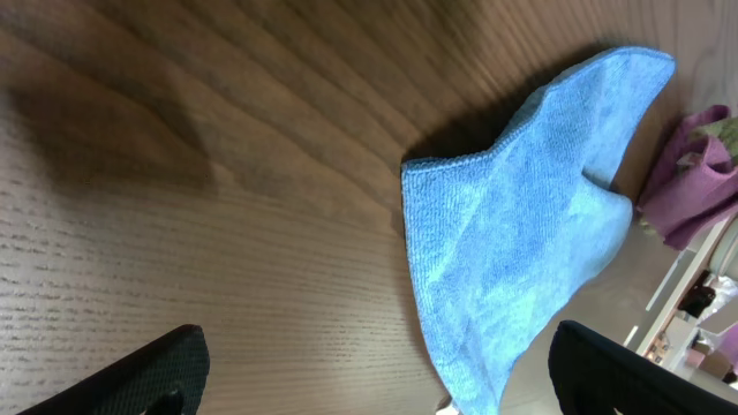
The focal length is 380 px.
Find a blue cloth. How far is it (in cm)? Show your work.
Position in the image: (519, 220)
Endpoints: (422, 327), (630, 47)
Apparent size = √((630 - 422)² + (327 - 47)²) = 349 px
True size ≈ 22.2 cm
Distance from the camera = focal length × true size / apparent size = 380 × 22.2 / 349 = 24.2 cm
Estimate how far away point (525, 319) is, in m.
0.33
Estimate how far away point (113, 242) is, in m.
0.11
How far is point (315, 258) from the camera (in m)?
0.17
